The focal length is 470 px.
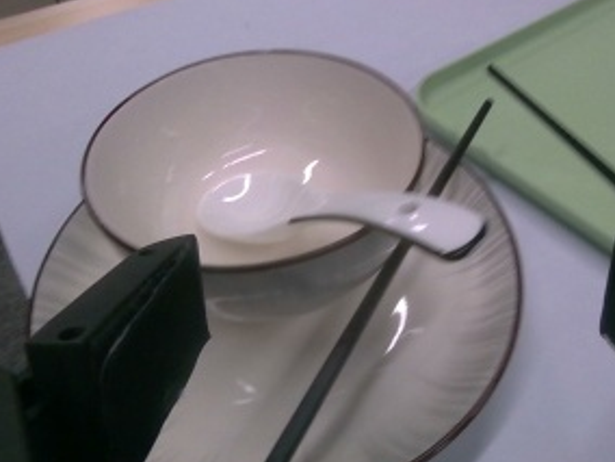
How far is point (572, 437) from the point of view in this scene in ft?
0.527

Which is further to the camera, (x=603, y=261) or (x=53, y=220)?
(x=53, y=220)

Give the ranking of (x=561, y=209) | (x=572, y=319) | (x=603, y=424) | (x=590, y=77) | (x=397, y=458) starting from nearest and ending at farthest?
(x=397, y=458), (x=603, y=424), (x=572, y=319), (x=561, y=209), (x=590, y=77)

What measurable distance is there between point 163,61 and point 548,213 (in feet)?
0.882

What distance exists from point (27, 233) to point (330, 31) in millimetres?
241

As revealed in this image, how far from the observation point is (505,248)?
178 millimetres

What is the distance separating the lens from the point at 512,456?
15.8 centimetres

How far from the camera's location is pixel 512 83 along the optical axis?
292 mm

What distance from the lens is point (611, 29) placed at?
0.333m

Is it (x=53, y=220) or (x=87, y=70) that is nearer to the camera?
(x=53, y=220)

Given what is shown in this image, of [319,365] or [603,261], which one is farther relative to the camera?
[603,261]

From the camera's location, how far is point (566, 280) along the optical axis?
0.201 metres

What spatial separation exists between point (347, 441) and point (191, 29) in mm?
317

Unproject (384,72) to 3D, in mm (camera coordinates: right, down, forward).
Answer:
(53, -107, 314)

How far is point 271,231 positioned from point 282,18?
242 mm

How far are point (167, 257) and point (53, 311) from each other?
0.122 metres

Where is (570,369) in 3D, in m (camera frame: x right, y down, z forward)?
(0.104, 0.055, 0.176)

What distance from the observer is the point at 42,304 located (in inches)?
7.14

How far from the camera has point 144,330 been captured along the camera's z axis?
74mm

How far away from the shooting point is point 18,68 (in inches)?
13.35

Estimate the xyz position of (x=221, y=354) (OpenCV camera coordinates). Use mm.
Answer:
(-32, 48, 186)

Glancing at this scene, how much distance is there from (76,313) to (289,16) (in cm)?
35.0

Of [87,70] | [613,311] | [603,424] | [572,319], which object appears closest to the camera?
[613,311]
